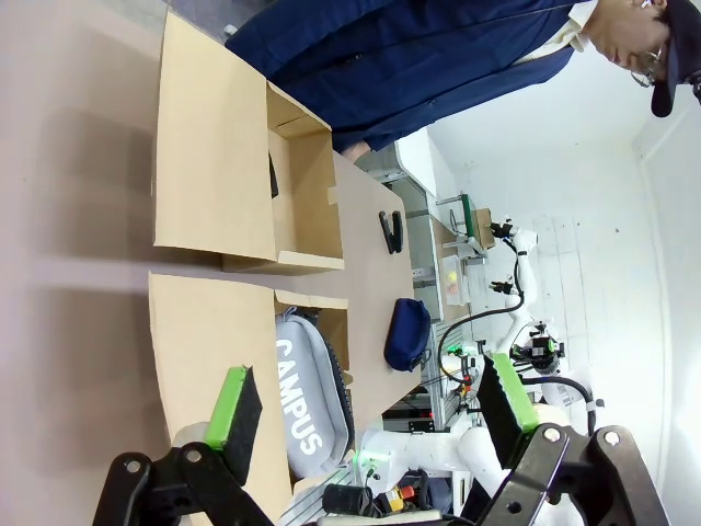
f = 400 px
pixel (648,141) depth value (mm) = 2757
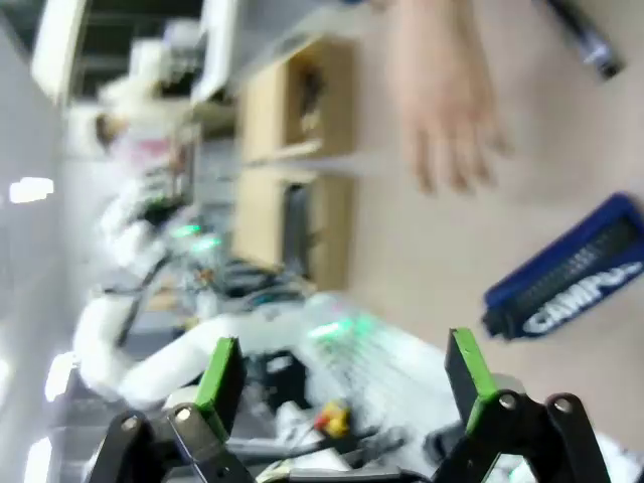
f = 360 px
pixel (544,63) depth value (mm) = 348
